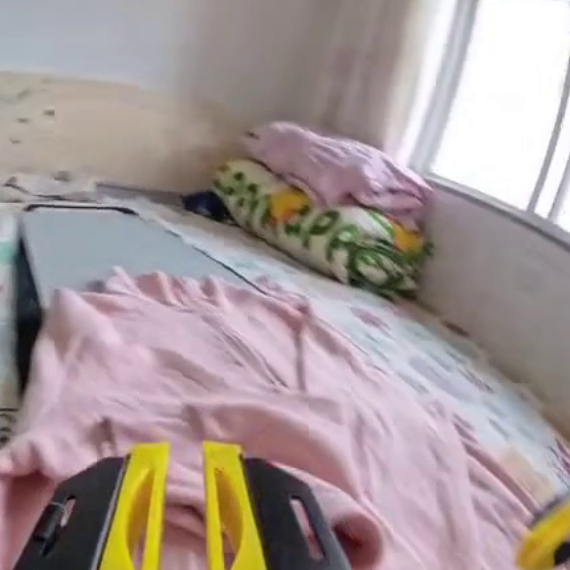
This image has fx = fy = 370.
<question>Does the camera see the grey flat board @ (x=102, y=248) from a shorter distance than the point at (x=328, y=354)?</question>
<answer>No</answer>
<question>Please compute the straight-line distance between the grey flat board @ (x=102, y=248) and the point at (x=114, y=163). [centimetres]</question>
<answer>About 145 centimetres, straight-line.</answer>
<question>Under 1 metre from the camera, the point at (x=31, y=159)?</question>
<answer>No</answer>
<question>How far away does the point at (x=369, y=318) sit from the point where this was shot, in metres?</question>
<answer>It's roughly 1.14 metres from the lens.</answer>
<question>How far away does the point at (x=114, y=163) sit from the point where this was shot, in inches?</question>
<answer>About 82 inches.</answer>
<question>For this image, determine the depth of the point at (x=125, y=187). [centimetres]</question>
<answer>Its depth is about 214 centimetres.</answer>
